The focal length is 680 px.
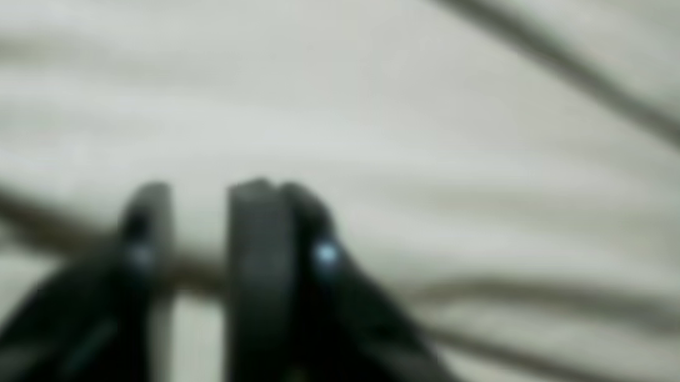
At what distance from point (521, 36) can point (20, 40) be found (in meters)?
0.183

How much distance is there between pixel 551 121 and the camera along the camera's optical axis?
274 millimetres

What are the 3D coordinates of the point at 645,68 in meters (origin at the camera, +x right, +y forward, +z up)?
(0.117, 0.302, 0.047)

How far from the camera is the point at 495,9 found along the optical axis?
28.2cm

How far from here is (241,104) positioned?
22.3cm

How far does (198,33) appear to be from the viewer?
0.740ft

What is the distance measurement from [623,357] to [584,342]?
0.015 m

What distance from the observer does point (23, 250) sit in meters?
0.179

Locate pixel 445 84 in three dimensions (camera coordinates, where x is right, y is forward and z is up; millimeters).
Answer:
(36, 260, 37)

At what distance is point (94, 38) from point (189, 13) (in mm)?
33

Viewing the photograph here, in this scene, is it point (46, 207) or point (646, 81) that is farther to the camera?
point (646, 81)

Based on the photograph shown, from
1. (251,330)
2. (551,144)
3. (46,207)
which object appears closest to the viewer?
(251,330)

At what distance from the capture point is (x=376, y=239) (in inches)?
8.89

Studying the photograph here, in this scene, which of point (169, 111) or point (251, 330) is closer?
point (251, 330)

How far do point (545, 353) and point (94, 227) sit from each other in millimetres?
154

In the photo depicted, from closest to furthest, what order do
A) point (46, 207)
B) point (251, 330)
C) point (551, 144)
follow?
1. point (251, 330)
2. point (46, 207)
3. point (551, 144)

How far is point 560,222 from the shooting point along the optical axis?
0.260m

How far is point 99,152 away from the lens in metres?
0.198

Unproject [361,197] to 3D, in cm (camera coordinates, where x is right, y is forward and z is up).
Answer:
(0.6, 22.9, -0.3)

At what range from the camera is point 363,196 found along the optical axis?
22.9 cm

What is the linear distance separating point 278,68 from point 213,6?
0.098 feet

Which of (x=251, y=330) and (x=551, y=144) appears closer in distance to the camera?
(x=251, y=330)
